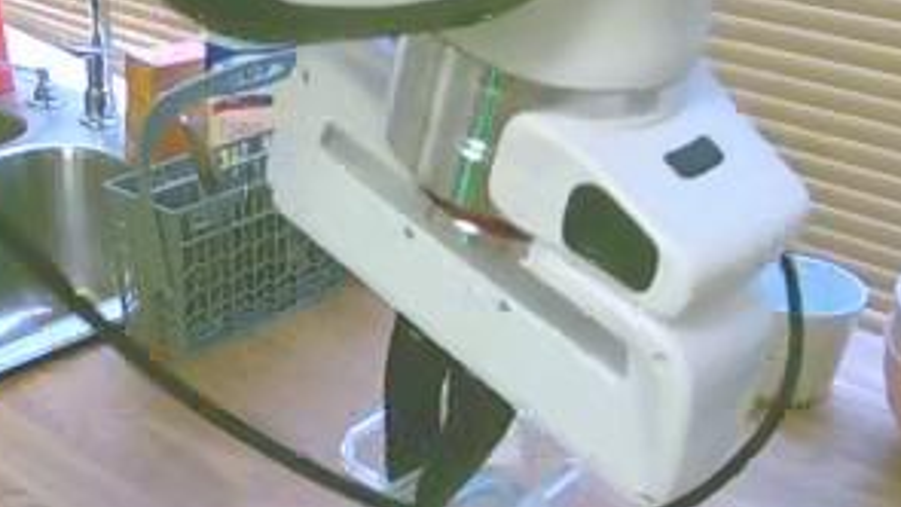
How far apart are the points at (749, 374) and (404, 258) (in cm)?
12.4
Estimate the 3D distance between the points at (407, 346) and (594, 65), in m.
0.156
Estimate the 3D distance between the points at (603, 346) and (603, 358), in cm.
0.4
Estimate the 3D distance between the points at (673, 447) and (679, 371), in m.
0.028
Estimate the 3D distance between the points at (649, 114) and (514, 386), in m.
0.105
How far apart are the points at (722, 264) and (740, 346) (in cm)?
3.6
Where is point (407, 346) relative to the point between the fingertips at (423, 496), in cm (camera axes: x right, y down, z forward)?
-0.9, -6.1, -4.8
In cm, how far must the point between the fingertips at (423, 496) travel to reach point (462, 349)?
10.2
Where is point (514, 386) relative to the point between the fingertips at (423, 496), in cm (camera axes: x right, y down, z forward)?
2.4, -4.8, -9.7
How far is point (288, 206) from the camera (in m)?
0.457
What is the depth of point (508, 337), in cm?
38.9
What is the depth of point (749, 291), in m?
0.345
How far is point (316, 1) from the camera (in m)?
0.266
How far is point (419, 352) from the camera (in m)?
0.440
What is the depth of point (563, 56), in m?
0.311
